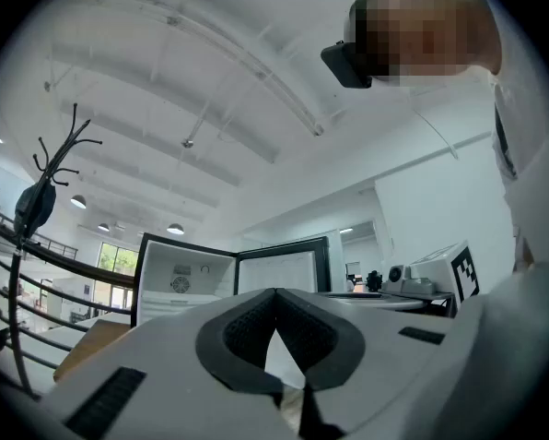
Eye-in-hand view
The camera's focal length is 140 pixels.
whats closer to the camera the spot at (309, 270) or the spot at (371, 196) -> the spot at (309, 270)
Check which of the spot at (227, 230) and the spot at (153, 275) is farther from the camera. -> the spot at (227, 230)
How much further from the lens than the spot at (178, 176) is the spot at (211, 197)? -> 3.7 ft
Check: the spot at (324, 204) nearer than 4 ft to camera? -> no
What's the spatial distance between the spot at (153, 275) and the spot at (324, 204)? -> 9.6 ft
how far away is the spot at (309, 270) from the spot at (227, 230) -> 14.6 ft
